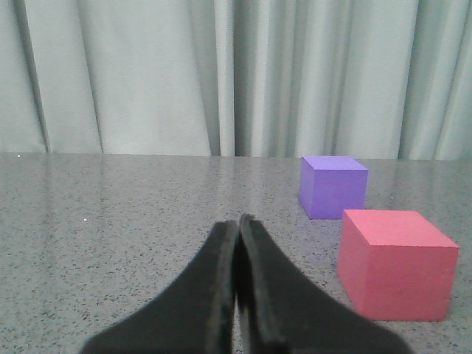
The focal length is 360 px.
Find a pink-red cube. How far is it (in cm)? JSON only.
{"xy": [394, 262], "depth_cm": 24.2}
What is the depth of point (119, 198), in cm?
45.7
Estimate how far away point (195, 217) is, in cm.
41.0
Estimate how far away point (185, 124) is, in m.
0.655
